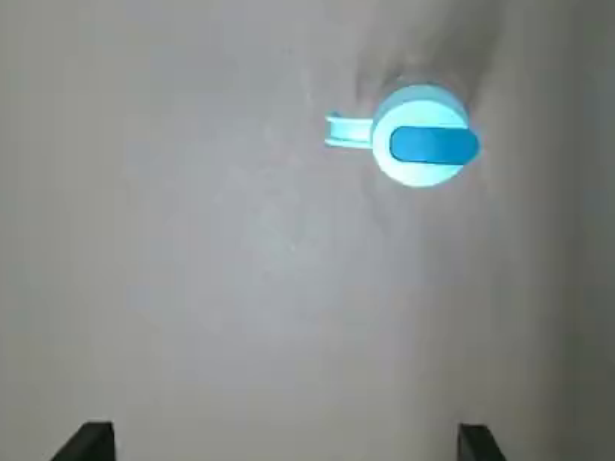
Question: Please tell me the depth of the surface at (x=265, y=416) as seen from the camera. (Unit: inches) Number only.
Answer: 25.7

Question: Please tell me the depth of the surface at (x=548, y=236) as seen from the camera. (Unit: inches) Number only.
Answer: 21.7

Question: Please tell me the depth of the surface at (x=370, y=358) as seen from the camera. (Unit: inches) Number only.
Answer: 24.1

Question: Please tell me the depth of the surface at (x=468, y=71) as seen from the camera. (Unit: inches) Number only.
Answer: 20.6

Question: Please tell me the depth of the surface at (x=521, y=86) as seen from the camera. (Unit: inches) Number only.
Answer: 20.4

Question: Please tell me the depth of the surface at (x=269, y=353) as seen from the camera. (Unit: inches) Number only.
Answer: 24.8

Question: What is the distance between the camera and the surface at (x=364, y=87) (inches)? Number only.
Answer: 21.3

